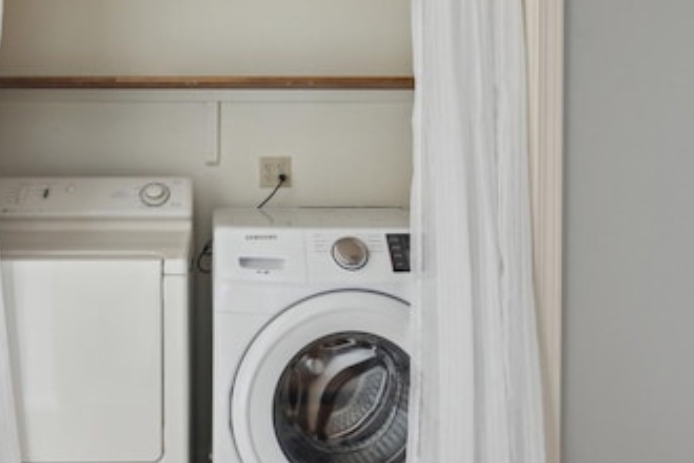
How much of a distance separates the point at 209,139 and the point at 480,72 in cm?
107

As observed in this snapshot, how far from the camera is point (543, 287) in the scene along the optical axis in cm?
185

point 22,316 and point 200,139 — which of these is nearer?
point 22,316

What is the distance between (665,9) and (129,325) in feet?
4.91

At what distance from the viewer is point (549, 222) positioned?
6.03 ft

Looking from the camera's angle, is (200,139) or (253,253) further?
(200,139)

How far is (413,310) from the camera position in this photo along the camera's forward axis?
186 cm

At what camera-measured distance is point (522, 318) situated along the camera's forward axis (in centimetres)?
184

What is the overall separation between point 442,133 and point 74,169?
134cm

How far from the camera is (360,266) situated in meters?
1.88

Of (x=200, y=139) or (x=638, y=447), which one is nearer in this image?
(x=638, y=447)

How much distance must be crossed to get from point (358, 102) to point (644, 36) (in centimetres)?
101

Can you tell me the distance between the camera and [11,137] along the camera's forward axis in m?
2.41

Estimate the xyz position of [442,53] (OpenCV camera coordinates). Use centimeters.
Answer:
(22, -43, 178)

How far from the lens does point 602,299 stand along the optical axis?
190 centimetres

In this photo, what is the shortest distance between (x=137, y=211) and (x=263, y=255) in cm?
62

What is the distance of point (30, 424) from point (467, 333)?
1076mm

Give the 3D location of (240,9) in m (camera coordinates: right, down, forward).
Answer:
(-0.37, -0.78, 2.50)

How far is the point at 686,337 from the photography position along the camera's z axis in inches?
76.3

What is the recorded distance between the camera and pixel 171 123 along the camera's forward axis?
250 cm
